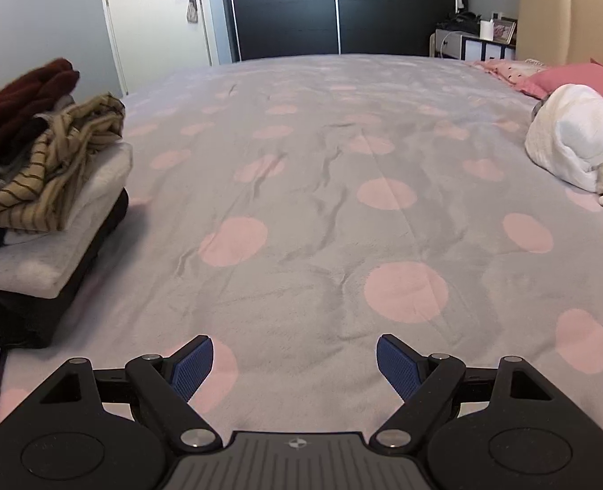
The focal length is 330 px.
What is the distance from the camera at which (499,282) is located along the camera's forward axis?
0.874 feet

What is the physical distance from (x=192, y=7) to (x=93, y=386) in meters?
2.671

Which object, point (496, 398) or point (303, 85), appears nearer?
point (496, 398)

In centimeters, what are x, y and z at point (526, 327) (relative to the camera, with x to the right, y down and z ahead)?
(18.9, 6.6, 22.6)

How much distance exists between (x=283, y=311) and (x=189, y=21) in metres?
2.577

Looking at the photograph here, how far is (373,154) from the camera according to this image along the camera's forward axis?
0.475 metres

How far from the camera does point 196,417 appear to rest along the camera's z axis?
64mm

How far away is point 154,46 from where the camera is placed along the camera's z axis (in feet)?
6.883

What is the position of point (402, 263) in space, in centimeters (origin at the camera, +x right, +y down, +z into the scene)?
(9.2, 1.7, 29.5)

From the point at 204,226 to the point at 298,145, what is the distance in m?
0.233

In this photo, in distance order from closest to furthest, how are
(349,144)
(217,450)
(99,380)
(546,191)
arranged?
(217,450), (99,380), (546,191), (349,144)

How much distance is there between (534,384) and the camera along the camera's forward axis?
0.072m

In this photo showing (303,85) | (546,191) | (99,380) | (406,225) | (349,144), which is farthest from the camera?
(303,85)

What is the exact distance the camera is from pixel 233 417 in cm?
19.5

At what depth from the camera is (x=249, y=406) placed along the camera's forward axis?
201 millimetres

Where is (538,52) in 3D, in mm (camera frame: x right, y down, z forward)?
(1183, -981, 1133)

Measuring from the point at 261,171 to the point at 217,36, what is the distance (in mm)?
2269

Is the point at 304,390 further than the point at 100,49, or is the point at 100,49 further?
the point at 100,49

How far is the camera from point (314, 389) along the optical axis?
0.210 m

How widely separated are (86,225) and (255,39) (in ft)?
8.103

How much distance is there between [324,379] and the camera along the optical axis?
0.704 feet

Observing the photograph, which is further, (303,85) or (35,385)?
(303,85)

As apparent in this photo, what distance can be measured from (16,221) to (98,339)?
4.95 inches
